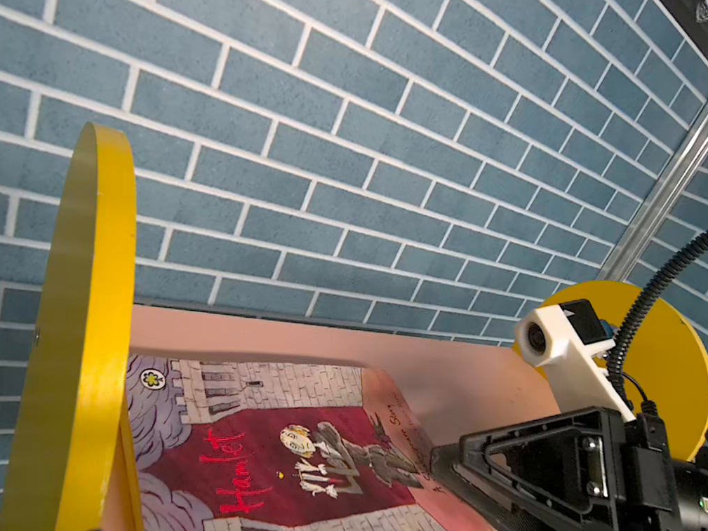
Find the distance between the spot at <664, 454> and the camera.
9.2 in

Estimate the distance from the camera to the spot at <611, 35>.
23.0 in

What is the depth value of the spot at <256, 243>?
18.9 in

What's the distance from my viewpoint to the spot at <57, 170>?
14.5 in

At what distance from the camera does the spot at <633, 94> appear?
26.0 in

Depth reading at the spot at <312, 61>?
16.6 in

